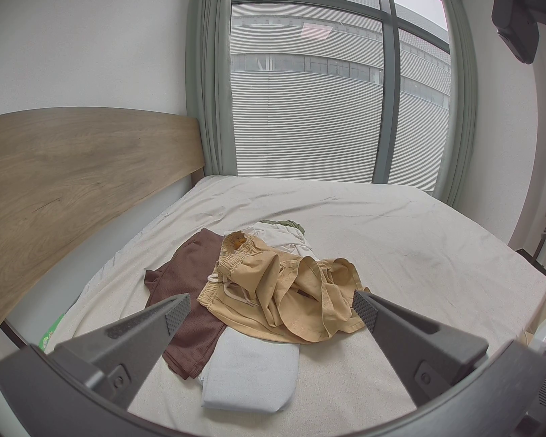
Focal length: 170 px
So how far is the spot at pixel (x=353, y=214) from the spot at pixel (x=323, y=196)? Answer in centimetres. Tell me briefly. About 24.2 cm.
From where this photo was taken, how far away is the spot at pixel (x=415, y=304)? Answer in centimetres. Tell me briefly. Approximately 35.7 cm.
What's the distance between the spot at pixel (x=263, y=255) and the spot at pixel (x=269, y=215)? Answer in centimetres. Tell me briefly. Looks like 41.6 cm.
